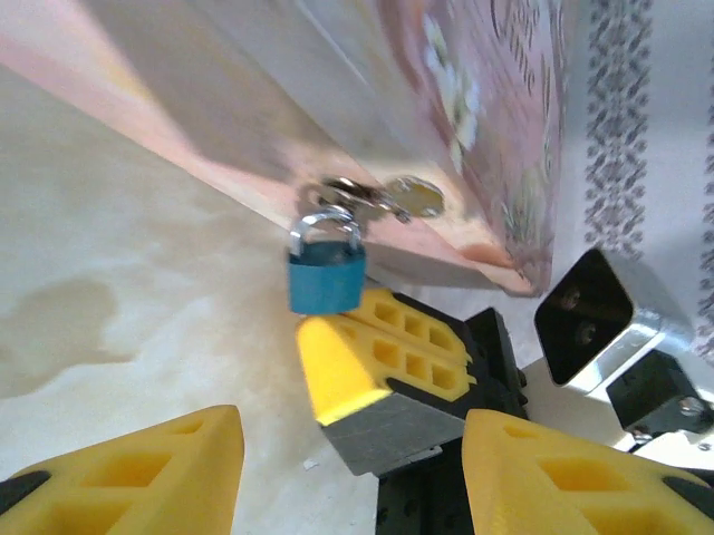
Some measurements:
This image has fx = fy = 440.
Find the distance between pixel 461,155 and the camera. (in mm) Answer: 116 millimetres.
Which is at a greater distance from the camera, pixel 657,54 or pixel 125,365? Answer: Pixel 657,54.
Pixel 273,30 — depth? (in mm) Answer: 72 millimetres.
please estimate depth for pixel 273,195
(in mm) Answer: 146 millimetres.
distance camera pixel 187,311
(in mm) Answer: 147 millimetres.
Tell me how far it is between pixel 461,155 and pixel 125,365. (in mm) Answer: 114 millimetres.
